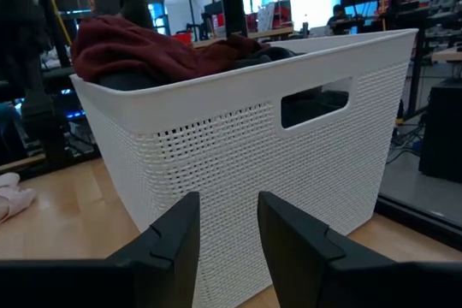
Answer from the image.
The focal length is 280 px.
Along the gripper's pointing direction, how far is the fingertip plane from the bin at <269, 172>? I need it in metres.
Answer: 0.108
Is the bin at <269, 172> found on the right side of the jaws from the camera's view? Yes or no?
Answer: yes
